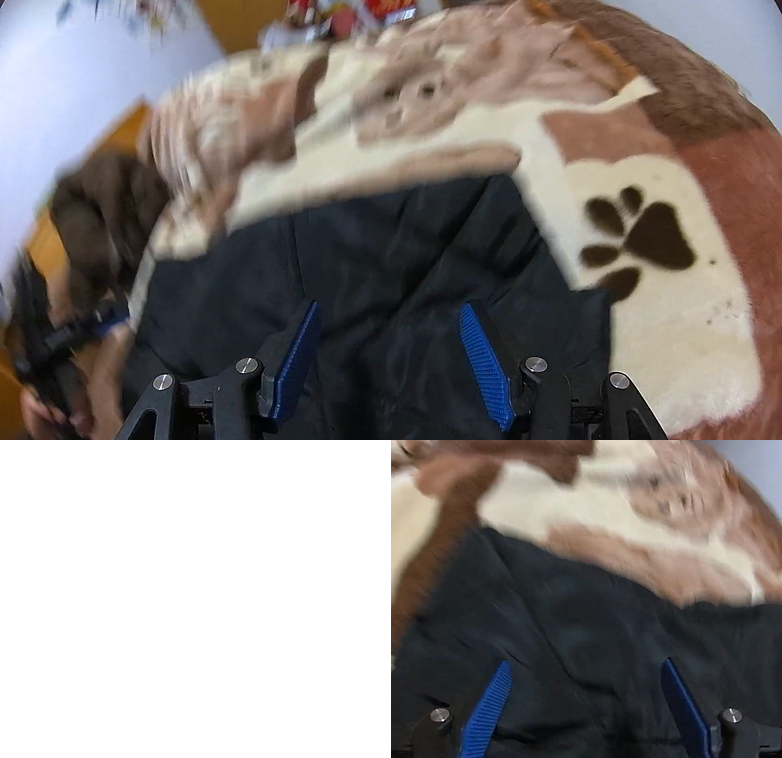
Between point column 524, row 527 and point column 394, row 582, the one closer to the camera is point column 394, row 582.
Between point column 633, row 497 and point column 716, row 449, the one closer to the camera is point column 633, row 497.
Between point column 456, row 727 and point column 657, row 469, the one closer to the camera is point column 456, row 727.
Point column 714, row 708 has a depth from the camera of 8 centimeters.
distance from point column 714, row 708 to point column 524, row 527 is roughly 32 centimeters
